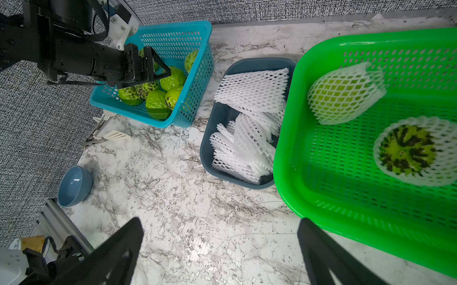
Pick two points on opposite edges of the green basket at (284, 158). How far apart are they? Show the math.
Actual size ≈ 26.0 cm
Edge pixels: (365, 34), (365, 244)
Size in the image = 244 - 34 = 210 px
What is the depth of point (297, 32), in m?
0.409
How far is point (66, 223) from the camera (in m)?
0.516
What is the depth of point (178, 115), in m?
0.363
